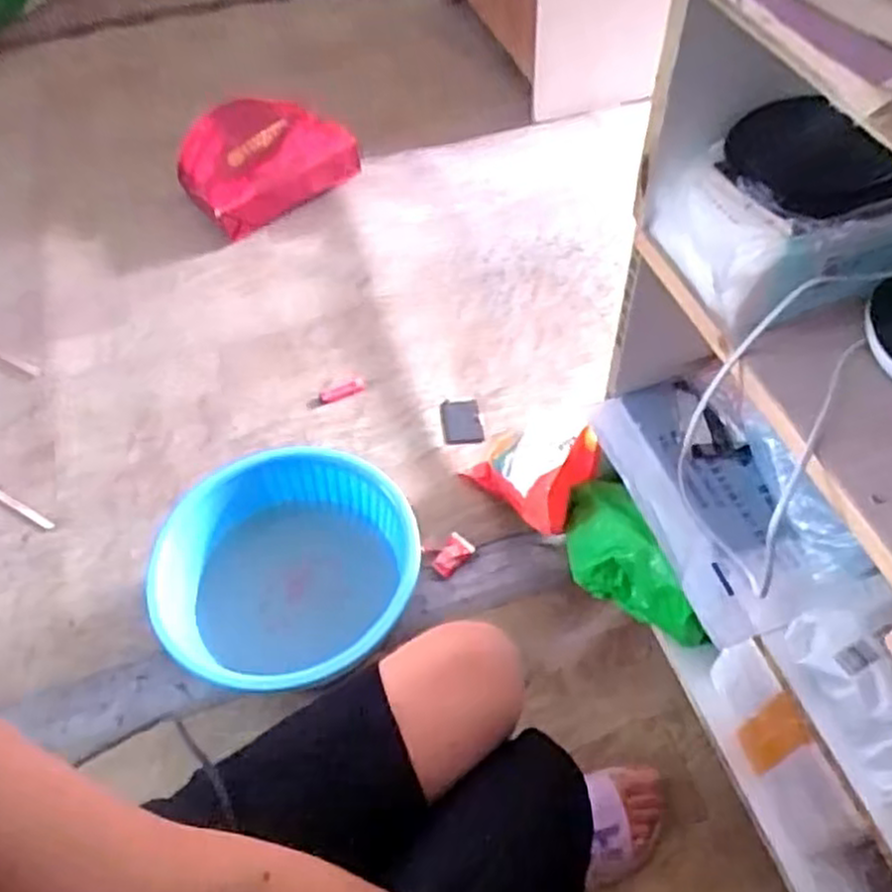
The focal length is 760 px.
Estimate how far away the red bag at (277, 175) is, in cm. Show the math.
Edges: (195, 203), (339, 123)
Physical size ≈ 31.0 cm
Size in pixels = √((339 − 195)² + (203 − 123)²) = 165 px
Distance = focal length × physical size / size in pixels = 760 × 31.0 / 165 = 142.8 cm
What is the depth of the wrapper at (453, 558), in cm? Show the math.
Edges: (466, 539), (437, 575)
Physical size ≈ 6.7 cm
Size in pixels = √((466 − 437)² + (575 − 539)²) = 46 px
Distance = focal length × physical size / size in pixels = 760 × 6.7 / 46 = 110.7 cm
